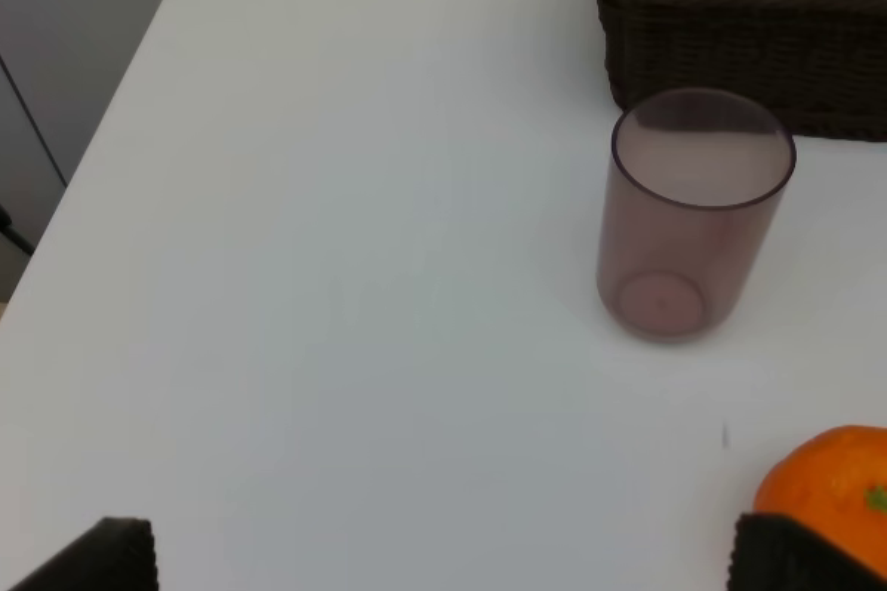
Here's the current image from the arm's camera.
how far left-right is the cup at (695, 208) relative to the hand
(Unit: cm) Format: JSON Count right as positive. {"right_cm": 9.2}
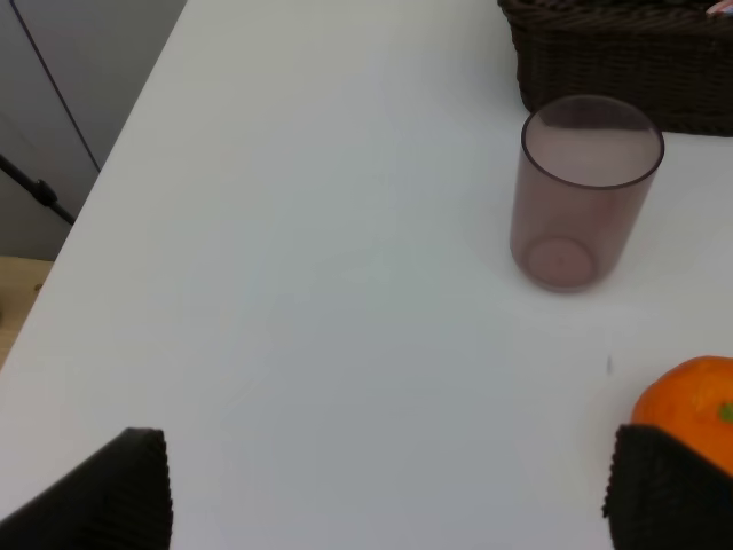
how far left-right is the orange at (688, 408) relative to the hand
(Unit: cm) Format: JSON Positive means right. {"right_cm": 14.1}
